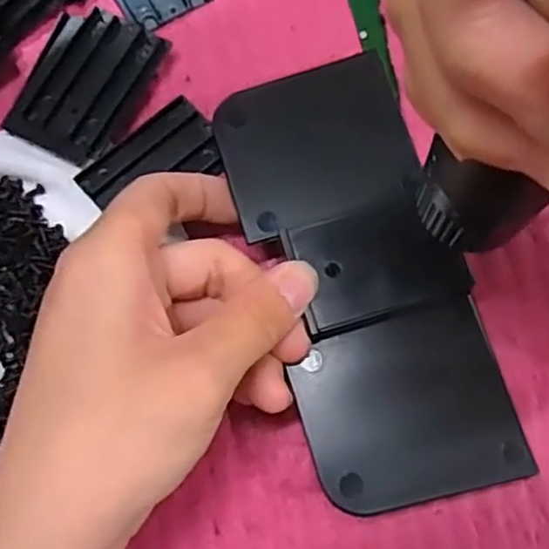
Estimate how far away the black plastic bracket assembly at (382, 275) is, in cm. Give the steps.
Endpoints: (296, 74), (437, 497)
Actual size ≈ 15.7 cm
Size in pixels = √((437 - 296)² + (497 - 74)²) = 446 px
Focal length ≈ 680 px
Depth = focal length · actual size / size in pixels = 680 · 15.7 / 446 = 23.9 cm
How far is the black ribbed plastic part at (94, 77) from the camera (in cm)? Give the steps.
Endpoints: (121, 20), (48, 151)
Actual size ≈ 5.9 cm
Size in pixels = √((121 - 48)² + (151 - 20)²) = 150 px
Depth = focal length · actual size / size in pixels = 680 · 5.9 / 150 = 26.7 cm
